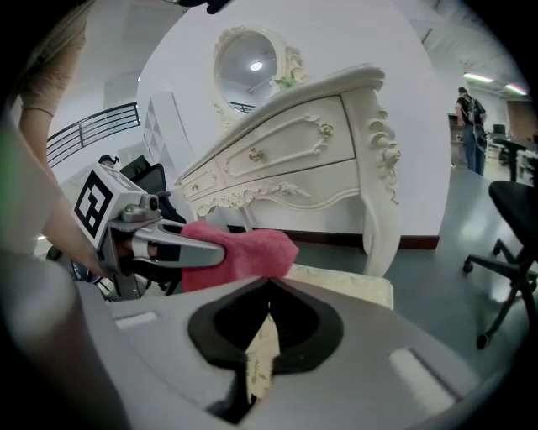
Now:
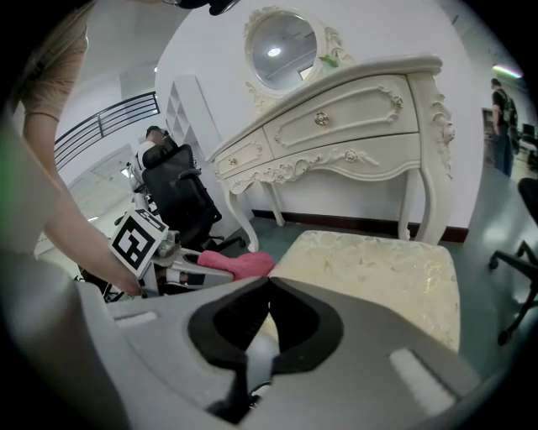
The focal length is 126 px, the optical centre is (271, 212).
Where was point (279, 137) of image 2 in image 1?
[227, 168]
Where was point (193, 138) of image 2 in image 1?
[167, 156]
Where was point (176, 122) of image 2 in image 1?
[153, 138]
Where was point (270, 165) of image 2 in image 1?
[224, 193]
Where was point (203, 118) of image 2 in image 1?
[178, 136]
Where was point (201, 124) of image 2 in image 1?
[175, 142]
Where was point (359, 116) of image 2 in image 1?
[288, 150]
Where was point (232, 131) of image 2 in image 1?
[204, 150]
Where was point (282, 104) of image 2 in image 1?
[226, 139]
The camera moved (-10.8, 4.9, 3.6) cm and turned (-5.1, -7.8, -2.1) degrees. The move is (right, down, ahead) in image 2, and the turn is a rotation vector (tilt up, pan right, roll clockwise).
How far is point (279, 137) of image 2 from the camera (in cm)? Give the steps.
In image 1: (227, 168)
Lens distortion: too large to triangulate
Depth: about 36.5 cm
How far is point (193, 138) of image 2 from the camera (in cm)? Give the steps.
In image 1: (167, 156)
Lens distortion: too large to triangulate
Depth: about 119.4 cm
